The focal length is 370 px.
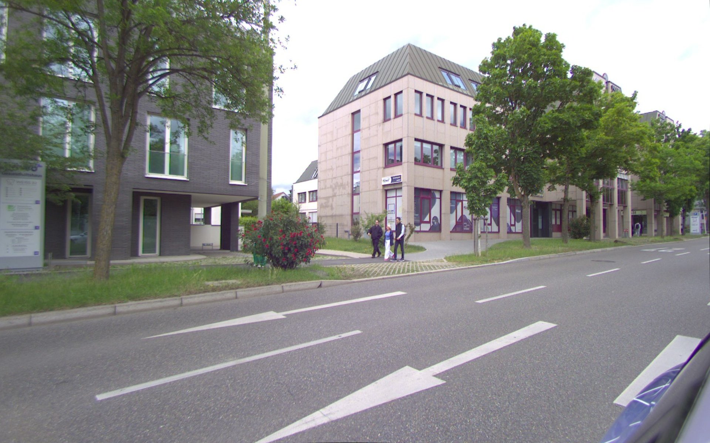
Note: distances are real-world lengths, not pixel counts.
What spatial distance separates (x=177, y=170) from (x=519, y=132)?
16.6 metres

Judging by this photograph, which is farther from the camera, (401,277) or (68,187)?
(68,187)

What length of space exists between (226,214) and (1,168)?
1430 cm

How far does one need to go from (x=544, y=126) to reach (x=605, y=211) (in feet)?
111

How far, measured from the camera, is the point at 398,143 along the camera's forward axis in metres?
26.5

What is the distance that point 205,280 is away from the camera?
25.1 feet

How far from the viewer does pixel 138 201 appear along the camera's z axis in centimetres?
1672

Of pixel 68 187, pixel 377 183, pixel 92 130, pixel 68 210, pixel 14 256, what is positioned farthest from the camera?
pixel 377 183

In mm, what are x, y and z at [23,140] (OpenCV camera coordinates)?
(-10241, -2319, 11513)

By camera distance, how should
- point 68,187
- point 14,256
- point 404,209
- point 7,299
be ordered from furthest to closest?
point 404,209
point 68,187
point 14,256
point 7,299

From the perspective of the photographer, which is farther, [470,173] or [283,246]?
[470,173]

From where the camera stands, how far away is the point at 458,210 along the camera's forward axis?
28186 mm

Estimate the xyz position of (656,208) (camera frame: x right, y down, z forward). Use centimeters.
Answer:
(3646, -101, 4368)

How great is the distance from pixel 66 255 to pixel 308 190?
146 ft

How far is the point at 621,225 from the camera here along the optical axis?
46405mm

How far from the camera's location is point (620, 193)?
122ft

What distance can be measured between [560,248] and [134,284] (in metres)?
18.7

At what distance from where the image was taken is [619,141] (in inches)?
870

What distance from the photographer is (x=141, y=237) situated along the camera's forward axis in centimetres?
1695

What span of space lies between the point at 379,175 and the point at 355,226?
4.97 meters

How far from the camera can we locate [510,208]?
105 ft

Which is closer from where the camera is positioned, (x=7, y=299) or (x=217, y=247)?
(x=7, y=299)

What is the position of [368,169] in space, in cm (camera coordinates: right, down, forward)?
(139, -358, 2831)
